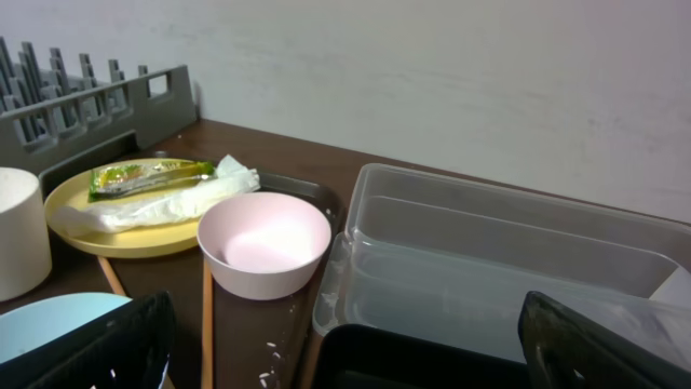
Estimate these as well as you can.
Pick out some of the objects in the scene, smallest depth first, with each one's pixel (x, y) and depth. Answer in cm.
1. light blue bowl: [26, 329], 22.8 cm
2. black plastic container: [351, 356], 25.6 cm
3. white cup: [25, 256], 26.3 cm
4. wooden chopstick: [207, 334], 26.6 cm
5. dark brown tray: [252, 338], 27.1 cm
6. wooden chopstick: [113, 281], 29.4 cm
7. yellow plate: [141, 242], 33.8 cm
8. pink bowl: [260, 245], 36.1 cm
9. gray dish rack: [55, 125], 37.3 cm
10. clear plastic container: [526, 266], 38.0 cm
11. green snack wrapper: [125, 179], 39.2 cm
12. crumpled white tissue: [232, 178], 39.7 cm

